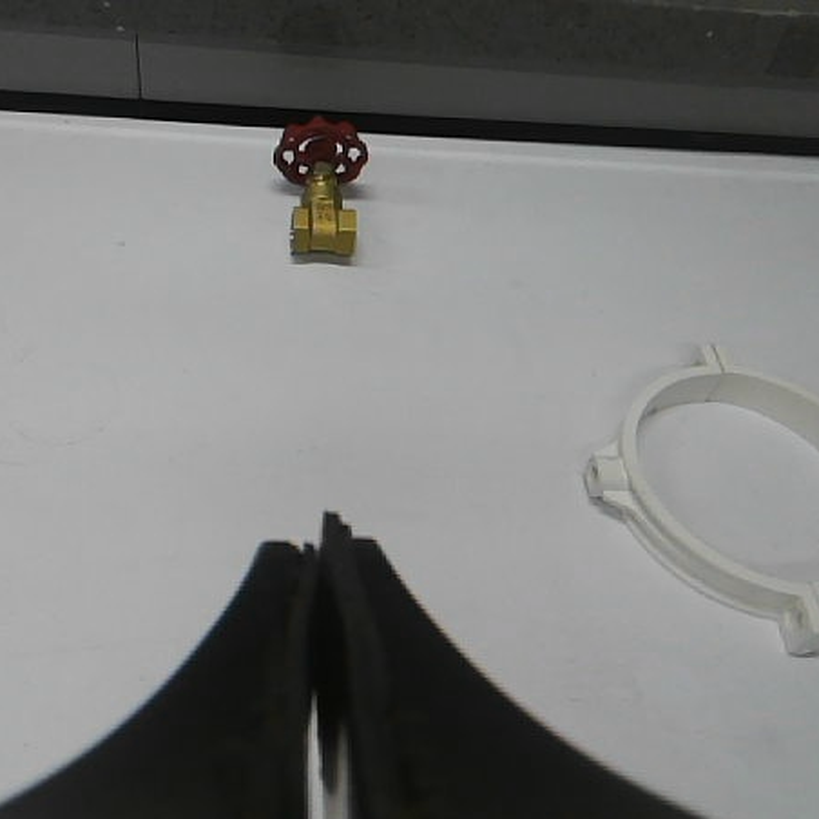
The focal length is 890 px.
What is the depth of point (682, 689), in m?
0.338
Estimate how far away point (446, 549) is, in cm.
36.9
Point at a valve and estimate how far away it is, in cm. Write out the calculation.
Location: (319, 154)
Endpoints: (316, 250), (322, 117)
Span in pixels = √((322 − 316)² + (250 − 117)²) = 133 px
True span ≈ 7.4 cm
Distance = focal length × true span ÷ span in pixels = 890 × 7.4 ÷ 133 = 49.5 cm
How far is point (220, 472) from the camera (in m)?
0.385
